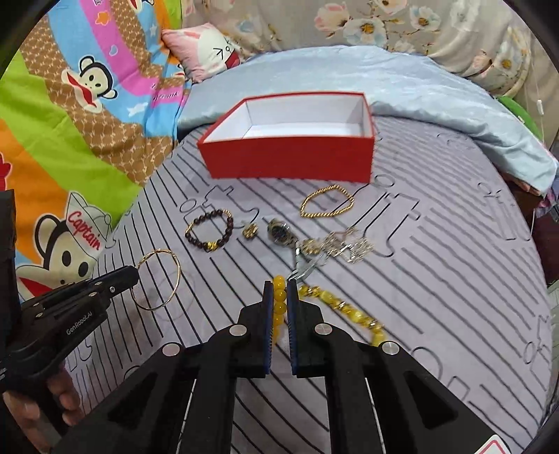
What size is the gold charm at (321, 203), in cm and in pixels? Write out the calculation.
Physical size ≈ 6.5 cm
Edge pixels: (299, 210), (352, 195)
Apparent size = √((352 − 299)² + (210 − 195)²) = 55 px
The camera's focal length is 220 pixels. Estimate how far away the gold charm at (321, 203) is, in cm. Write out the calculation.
Depth = focal length × physical size / apparent size = 220 × 6.5 / 55 = 26.0 cm
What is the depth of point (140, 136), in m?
0.413
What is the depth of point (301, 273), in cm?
20.0
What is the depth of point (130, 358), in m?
0.167
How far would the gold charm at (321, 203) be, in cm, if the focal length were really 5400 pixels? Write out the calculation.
Depth = focal length × physical size / apparent size = 5400 × 6.5 / 55 = 638.2 cm
